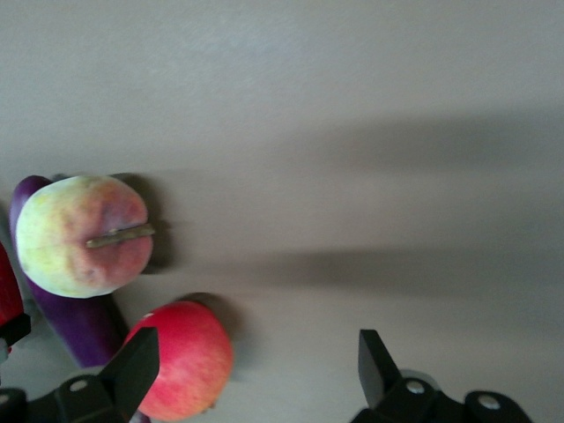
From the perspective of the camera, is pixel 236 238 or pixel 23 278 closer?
pixel 236 238

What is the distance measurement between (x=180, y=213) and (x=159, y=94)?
84mm

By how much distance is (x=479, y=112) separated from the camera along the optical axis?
0.190m

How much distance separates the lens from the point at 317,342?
0.263 metres

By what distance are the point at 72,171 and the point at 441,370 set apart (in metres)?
0.315

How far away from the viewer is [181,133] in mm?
231

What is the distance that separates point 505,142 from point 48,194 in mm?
268

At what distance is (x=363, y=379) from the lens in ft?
0.456

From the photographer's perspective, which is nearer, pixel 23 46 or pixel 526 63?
pixel 526 63

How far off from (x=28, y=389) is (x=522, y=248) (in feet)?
1.548

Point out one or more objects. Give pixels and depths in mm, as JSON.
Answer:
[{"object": "pomegranate", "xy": [181, 361], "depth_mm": 217}, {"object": "peach", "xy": [80, 233], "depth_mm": 197}]

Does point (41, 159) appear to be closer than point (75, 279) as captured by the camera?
No

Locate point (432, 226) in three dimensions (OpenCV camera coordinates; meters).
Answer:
(0.094, 0.008, 0.216)

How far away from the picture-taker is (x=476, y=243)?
0.214 meters

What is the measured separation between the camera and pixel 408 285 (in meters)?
0.232

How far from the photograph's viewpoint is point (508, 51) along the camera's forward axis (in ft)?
0.585

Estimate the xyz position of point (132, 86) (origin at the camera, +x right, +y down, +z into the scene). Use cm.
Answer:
(-10.2, -8.5, 22.8)

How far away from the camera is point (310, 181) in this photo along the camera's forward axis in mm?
223
